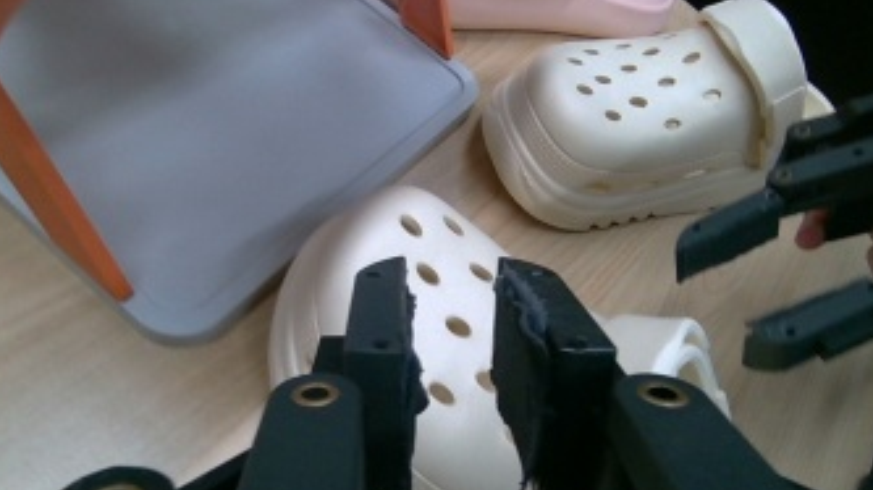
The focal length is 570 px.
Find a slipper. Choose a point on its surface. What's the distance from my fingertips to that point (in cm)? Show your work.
Where the fingertips would meet: pixel (446, 309), depth ≈ 11.2 cm
Slipper: pixel (638, 124), depth ≈ 28.4 cm
Ahead = object depth - fingertip depth = 28.4 - 11.2 = 17.2 cm
Right of the fingertips ≈ 11.2 cm
Down from the fingertips ≈ -9.0 cm
Distance = √(ahead² + right² + down²) = √(17.2² + 11.2² + (-9.0)²) = 22.4 cm
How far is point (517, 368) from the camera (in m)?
0.092
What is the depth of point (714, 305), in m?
0.335
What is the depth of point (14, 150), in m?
0.180
